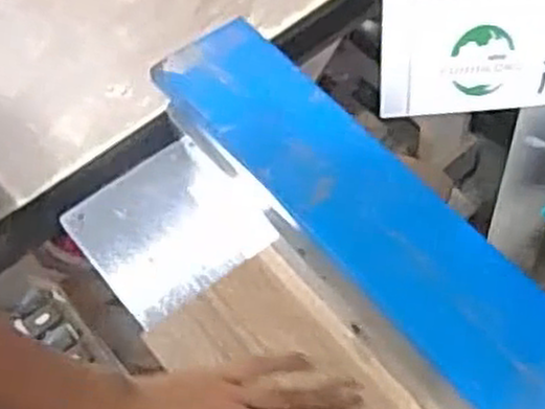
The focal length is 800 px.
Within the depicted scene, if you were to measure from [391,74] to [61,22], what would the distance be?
2.138ft

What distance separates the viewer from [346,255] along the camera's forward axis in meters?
0.60

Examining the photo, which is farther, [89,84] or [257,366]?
[89,84]

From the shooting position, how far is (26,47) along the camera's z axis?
0.89 metres

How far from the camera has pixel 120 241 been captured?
744 millimetres

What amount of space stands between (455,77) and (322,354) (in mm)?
357

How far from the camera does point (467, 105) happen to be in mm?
342

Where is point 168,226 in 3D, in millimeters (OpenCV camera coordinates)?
(-94, 22, 754)

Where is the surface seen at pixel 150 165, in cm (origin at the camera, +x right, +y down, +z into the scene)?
(-11.3, -3.4, 77.7)

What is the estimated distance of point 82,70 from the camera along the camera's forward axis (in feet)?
2.83

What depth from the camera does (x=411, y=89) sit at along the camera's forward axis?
1.092 ft

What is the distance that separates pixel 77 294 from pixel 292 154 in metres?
0.23

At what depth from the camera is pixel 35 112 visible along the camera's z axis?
0.85 metres

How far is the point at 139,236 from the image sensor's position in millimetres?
748

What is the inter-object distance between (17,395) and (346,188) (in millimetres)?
282

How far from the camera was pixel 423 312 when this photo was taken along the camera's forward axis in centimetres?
57.0

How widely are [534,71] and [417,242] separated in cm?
27.3

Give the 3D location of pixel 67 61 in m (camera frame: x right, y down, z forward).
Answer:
(-0.208, -0.145, 0.872)

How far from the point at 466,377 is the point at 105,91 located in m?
0.50
